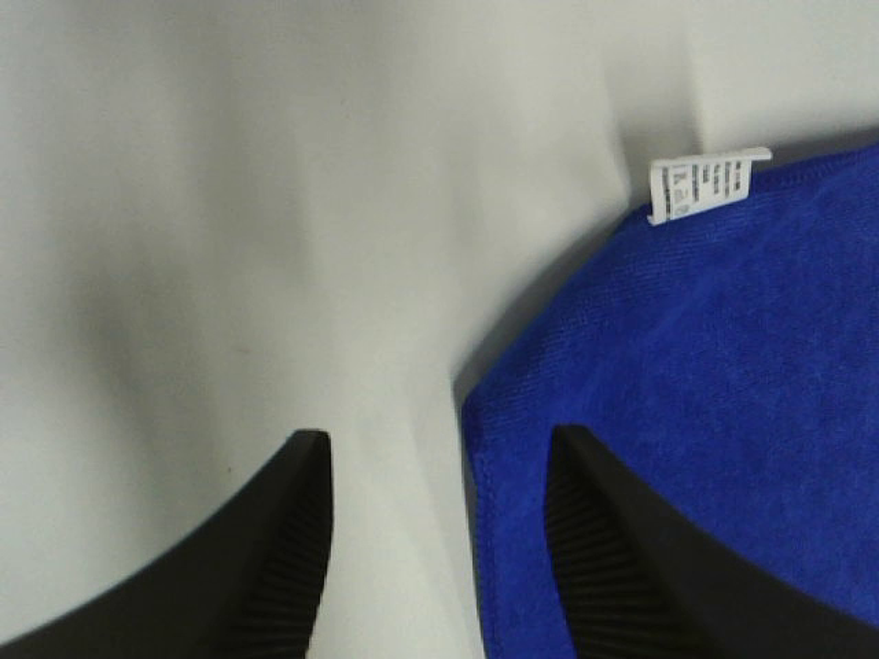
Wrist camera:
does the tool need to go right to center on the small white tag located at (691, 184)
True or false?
True
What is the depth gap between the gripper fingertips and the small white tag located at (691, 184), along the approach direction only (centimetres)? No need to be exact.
7
